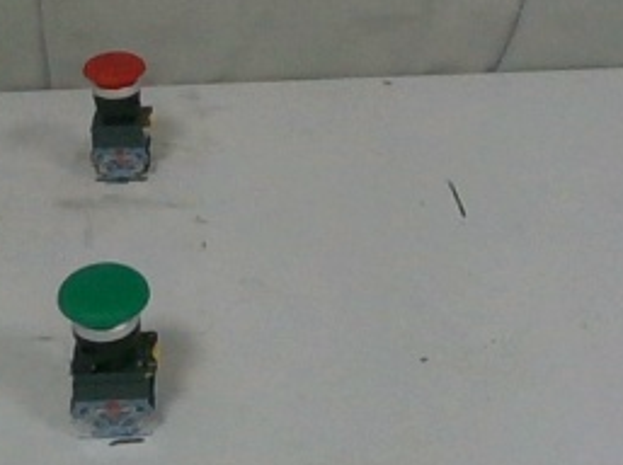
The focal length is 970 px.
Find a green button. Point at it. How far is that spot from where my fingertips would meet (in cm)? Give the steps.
Where the fingertips would meet: pixel (273, 364), depth ≈ 10.0 cm
Green button: pixel (103, 294), depth ≈ 40.3 cm
Ahead = object depth - fingertip depth = 40.3 - 10.0 = 30.3 cm
Right of the fingertips ≈ -4.7 cm
Down from the fingertips ≈ 3.9 cm
Straight-line distance = sqrt(ahead^2 + right^2 + down^2) = sqrt(30.3^2 + (-4.7)^2 + 3.9^2) = 30.9 cm
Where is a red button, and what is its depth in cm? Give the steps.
Pixel: (112, 69)
Edge pixels: (83, 70), (144, 70)
Apparent size = 144 - 83 = 61 px
True size ≈ 3.7 cm
Distance from the camera = focal length * true size / apparent size = 970 * 3.7 / 61 = 58.8 cm
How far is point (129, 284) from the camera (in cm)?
40.7
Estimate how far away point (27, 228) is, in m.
0.573
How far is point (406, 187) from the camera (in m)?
0.600
